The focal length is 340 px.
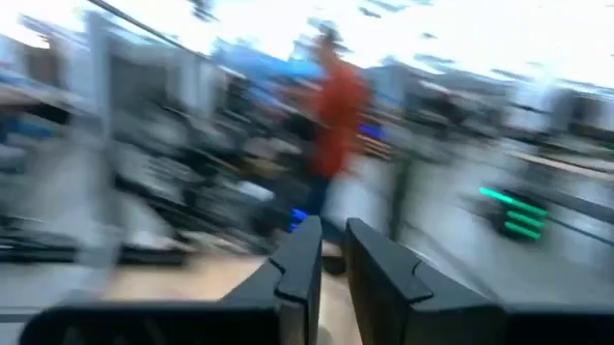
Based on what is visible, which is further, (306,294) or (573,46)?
(573,46)

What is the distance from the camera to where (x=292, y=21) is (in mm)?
3252

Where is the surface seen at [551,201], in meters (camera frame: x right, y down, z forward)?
(2.231, 0.266, 3.055)

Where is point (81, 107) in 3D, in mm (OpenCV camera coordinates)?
(-516, -149, 760)

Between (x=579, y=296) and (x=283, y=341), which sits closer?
(x=283, y=341)

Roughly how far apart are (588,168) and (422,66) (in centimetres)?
187.6

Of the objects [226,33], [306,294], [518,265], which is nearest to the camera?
[306,294]

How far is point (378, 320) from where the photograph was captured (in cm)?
7.4

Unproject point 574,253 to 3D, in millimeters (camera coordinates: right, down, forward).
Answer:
(2389, 725, 2986)

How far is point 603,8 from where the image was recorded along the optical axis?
3323mm

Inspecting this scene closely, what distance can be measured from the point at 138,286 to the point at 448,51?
394.7cm

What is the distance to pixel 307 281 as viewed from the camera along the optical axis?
0.214 feet

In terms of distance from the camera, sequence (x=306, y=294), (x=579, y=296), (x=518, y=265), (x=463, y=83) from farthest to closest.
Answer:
(x=463, y=83), (x=518, y=265), (x=579, y=296), (x=306, y=294)

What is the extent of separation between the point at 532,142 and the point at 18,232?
4.073m

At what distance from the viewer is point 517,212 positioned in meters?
3.228

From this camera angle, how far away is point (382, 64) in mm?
3905

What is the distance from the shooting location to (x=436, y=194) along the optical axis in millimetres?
4100

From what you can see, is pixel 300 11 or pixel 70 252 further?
pixel 300 11

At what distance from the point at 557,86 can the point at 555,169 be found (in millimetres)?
945

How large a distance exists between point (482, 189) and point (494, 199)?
187mm

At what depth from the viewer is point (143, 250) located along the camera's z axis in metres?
0.854

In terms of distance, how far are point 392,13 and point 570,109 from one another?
6.819ft

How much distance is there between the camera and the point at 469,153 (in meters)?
3.882
